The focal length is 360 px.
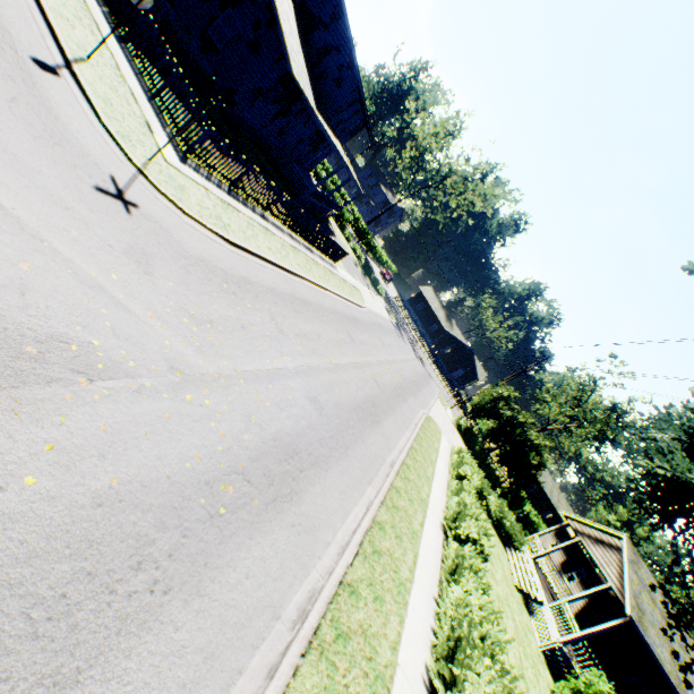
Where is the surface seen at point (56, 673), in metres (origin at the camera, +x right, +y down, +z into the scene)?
(-2.40, 2.69, 2.97)

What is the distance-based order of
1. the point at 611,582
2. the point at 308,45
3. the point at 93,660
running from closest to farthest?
the point at 93,660, the point at 611,582, the point at 308,45

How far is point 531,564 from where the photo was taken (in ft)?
77.4

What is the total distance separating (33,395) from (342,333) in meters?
13.9

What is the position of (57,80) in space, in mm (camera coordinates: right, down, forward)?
(-6144, -5637, 7698)

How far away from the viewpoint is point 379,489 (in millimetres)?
11081

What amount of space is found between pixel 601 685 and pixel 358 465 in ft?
49.9

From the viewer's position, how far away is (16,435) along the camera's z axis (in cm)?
362

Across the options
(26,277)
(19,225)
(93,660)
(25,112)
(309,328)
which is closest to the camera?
(93,660)

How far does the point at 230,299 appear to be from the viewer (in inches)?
361

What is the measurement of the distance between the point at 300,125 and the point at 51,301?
89.5ft

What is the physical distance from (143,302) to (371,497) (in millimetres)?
7703

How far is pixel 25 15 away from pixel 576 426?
57267mm

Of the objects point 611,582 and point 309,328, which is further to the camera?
point 611,582

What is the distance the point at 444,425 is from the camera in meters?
30.7

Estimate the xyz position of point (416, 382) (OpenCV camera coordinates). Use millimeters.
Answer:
(5732, 2924, 30073)

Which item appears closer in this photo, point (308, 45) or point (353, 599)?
point (353, 599)

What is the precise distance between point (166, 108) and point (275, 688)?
15.2 meters

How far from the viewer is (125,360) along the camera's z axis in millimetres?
5283

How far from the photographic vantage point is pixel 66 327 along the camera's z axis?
15.5 feet

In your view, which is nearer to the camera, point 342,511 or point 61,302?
point 61,302

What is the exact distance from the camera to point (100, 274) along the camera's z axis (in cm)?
575

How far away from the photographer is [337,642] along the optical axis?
19.1 feet
